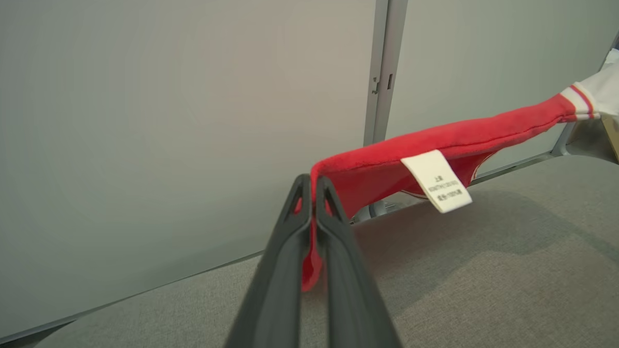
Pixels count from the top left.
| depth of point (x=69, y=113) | 30.0 cm |
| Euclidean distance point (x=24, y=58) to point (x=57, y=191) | 18.4 cm |
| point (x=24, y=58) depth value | 24.8 cm |
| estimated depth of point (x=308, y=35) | 35.8 cm |
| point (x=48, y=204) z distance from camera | 34.4 cm |
